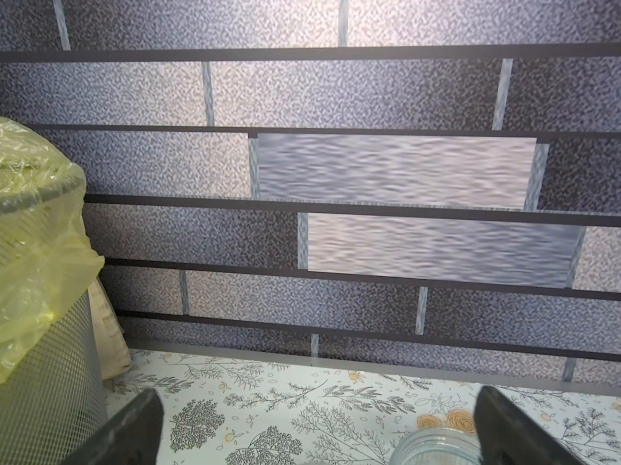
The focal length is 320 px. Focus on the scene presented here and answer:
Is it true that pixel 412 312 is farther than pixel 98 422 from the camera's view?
Yes

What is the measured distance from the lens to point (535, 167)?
37.9cm

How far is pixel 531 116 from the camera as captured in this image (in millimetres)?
363

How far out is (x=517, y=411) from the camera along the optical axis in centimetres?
8.5

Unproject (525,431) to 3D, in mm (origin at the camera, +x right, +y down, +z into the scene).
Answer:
(53, 45, 78)

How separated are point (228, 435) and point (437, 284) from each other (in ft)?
1.028

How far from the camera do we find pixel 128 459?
83mm

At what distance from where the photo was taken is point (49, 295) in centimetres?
18.3

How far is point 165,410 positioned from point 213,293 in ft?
0.512

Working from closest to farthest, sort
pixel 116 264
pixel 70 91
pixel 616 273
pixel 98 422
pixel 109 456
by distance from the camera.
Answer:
1. pixel 109 456
2. pixel 98 422
3. pixel 616 273
4. pixel 70 91
5. pixel 116 264

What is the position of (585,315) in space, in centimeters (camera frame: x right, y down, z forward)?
(36.7, 10.3, 42.1)

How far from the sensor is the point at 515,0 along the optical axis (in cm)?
33.1

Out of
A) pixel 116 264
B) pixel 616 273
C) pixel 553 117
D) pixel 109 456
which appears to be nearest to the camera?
pixel 109 456

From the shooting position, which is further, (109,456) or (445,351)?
(445,351)

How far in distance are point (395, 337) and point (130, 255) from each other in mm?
419

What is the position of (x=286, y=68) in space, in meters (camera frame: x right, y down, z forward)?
(-0.029, -0.188, 0.385)

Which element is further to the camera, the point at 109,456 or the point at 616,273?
the point at 616,273

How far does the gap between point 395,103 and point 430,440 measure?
32.3 centimetres

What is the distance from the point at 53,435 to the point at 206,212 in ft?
0.917

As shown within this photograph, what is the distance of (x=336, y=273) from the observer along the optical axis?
45.7 cm

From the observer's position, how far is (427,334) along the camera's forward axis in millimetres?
463

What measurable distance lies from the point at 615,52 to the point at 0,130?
624 mm

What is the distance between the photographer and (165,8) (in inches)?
14.99
